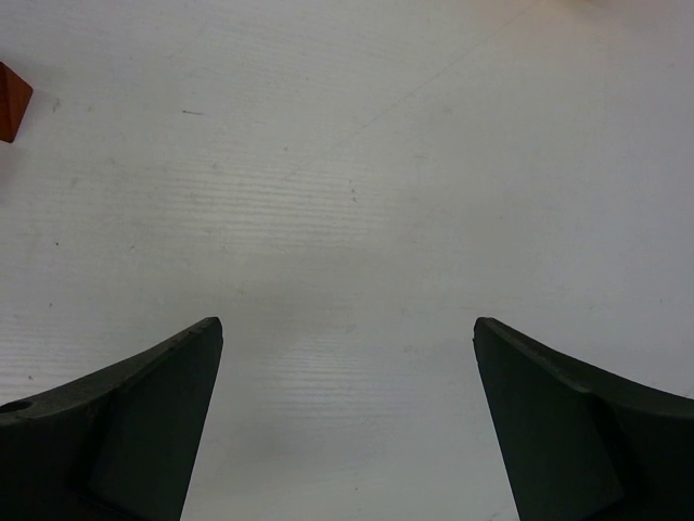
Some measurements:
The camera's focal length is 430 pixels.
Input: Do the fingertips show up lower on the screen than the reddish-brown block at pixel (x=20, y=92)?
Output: Yes.
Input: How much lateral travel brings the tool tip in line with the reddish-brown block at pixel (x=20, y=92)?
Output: Left 15.0 cm.
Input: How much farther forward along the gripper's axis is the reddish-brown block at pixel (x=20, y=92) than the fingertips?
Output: 9.9 cm.
